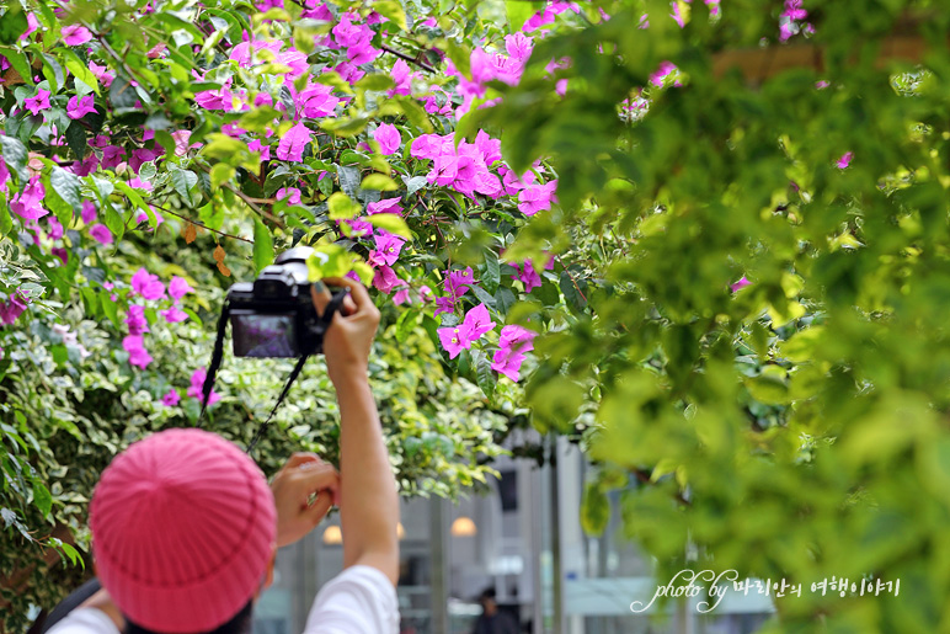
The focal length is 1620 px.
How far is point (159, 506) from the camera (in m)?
1.13
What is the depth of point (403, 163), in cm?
181.2
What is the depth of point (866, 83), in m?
1.08
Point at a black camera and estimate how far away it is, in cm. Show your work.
Position in the image: (277, 310)
Opposite edges: (262, 356), (299, 246)
Apparent span = √((299 − 262)² + (356 − 246)²) = 116 px
Physical span ≈ 9.5 cm
Depth = focal length × physical span ÷ apparent span = 1620 × 9.5 ÷ 116 = 132.7 cm
